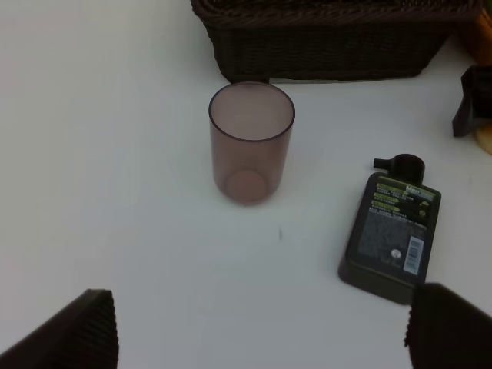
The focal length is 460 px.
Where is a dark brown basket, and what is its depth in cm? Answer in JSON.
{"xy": [342, 40], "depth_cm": 47.6}
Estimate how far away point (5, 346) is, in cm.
35.5
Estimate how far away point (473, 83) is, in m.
0.440
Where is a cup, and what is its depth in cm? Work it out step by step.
Location: (251, 114)
Opposite edges: (252, 82), (252, 204)
Span in pixels = 204 - 82 = 122 px
Actual span: about 10.9 cm
Distance = focal length * actual span / span in pixels = 460 * 10.9 / 122 = 41.1 cm
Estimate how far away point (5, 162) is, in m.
0.450
